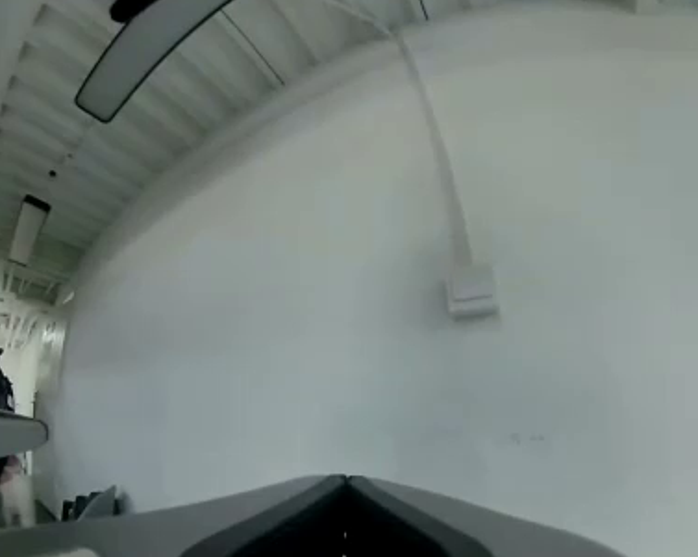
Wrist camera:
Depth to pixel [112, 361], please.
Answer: 41.5 inches
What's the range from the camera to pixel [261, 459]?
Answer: 21.1 inches
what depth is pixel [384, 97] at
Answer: 33.6 inches
